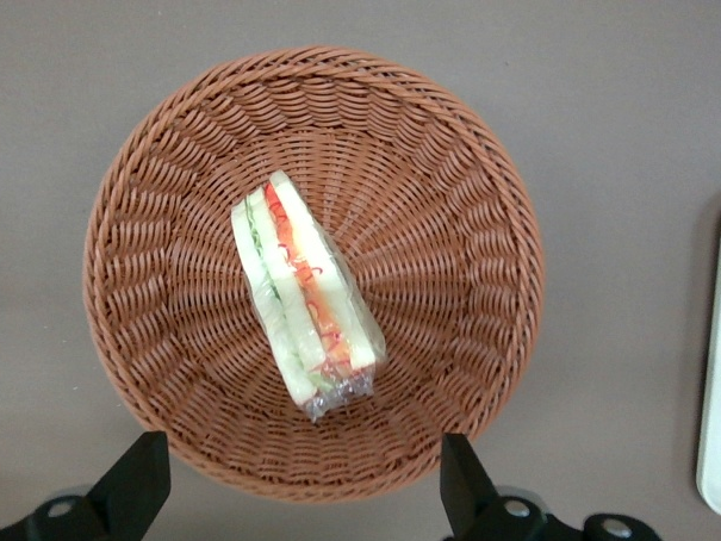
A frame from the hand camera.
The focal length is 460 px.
Against the basket seen at (458, 179), is the sandwich down or up in the picture?
Answer: down
To end up at the sandwich, should the basket seen at (458, 179) be nudged left or right?
Answer: left
